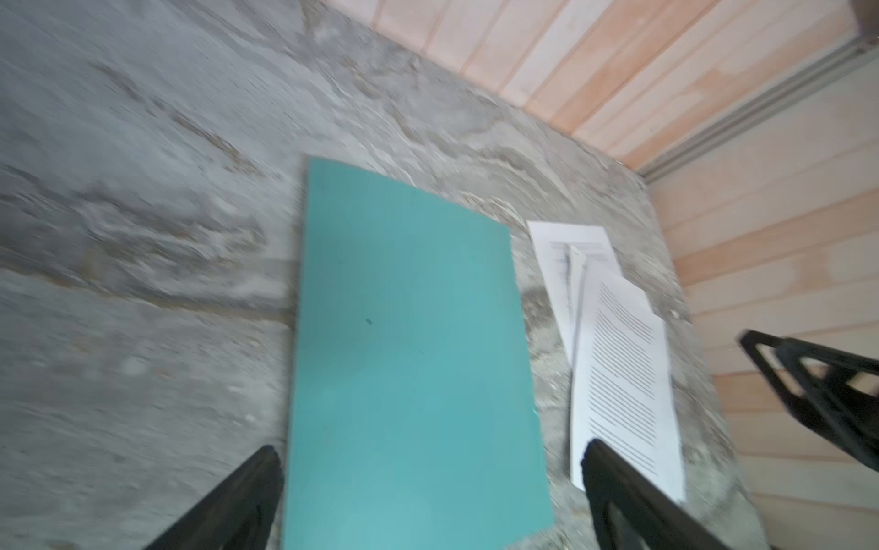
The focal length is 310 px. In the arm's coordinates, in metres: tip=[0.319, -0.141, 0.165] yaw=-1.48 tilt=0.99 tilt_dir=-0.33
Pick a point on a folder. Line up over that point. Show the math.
Folder: at (409, 356)
Spot straight below the gripper: (312, 440)
Offset right in the image: about 0.075 m
Offset up in the image: about 0.060 m
Image right, in the arm's axes = (cos(yaw), sin(yaw)) = (cos(-1.48), sin(-1.48)) = (0.091, -0.996)
Image up, in the arm's axes = (-sin(yaw), cos(yaw)) = (0.996, 0.091)
Move = offset right * image right + offset up * image up = 0.075 * (0.091, -0.996) + 0.060 * (0.996, 0.091) = (0.067, -0.069) m
New position = tip + move = (0.319, -0.141) + (0.067, -0.069) = (0.386, -0.210) m
Distance to move = sqrt(0.067^2 + (-0.069)^2) = 0.096 m
Lined up before moving (within 0.02 m)? 0.096 >= 0.02, so no
